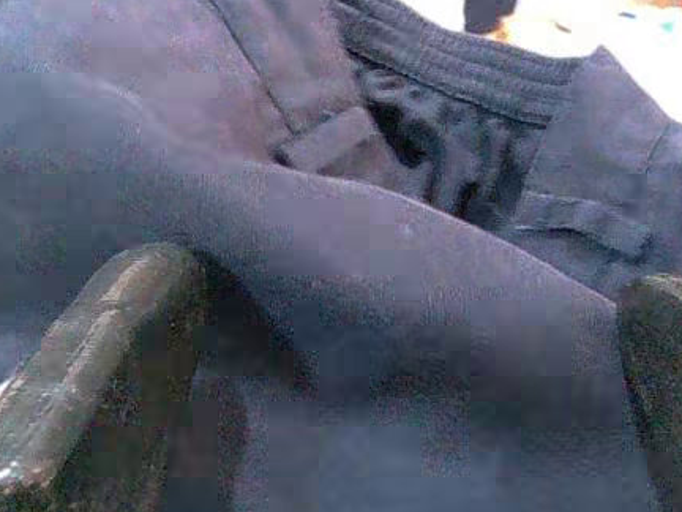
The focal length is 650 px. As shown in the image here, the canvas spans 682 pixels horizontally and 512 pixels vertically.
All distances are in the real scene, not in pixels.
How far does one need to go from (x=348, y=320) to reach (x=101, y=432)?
4.4 cm

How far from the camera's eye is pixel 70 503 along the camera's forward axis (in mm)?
62

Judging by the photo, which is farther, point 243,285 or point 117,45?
point 117,45

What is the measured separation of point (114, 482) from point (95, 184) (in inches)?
2.01

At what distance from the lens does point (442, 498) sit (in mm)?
103

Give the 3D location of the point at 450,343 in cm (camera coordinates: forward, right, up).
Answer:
(10.1, 1.7, -1.4)

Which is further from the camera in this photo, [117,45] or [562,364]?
[117,45]

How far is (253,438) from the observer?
11.0 cm

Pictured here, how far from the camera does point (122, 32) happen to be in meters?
0.129

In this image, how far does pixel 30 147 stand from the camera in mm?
110

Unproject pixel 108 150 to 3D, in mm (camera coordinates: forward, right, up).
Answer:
(102, -36, 16)

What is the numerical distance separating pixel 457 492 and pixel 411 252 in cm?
4.0

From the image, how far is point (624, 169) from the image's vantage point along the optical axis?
15.1 cm

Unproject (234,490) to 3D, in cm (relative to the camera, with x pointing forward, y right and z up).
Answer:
(10.7, -1.7, -3.9)

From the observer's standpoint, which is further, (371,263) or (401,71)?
(401,71)

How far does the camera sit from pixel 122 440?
69mm

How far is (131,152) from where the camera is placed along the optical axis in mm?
100

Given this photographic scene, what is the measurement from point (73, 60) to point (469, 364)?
8.9cm

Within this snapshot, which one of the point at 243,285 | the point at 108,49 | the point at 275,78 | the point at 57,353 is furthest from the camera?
the point at 275,78

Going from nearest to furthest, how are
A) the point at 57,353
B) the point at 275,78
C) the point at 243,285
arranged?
the point at 57,353 < the point at 243,285 < the point at 275,78

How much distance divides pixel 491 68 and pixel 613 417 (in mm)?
107

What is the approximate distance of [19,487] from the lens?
5.6 centimetres
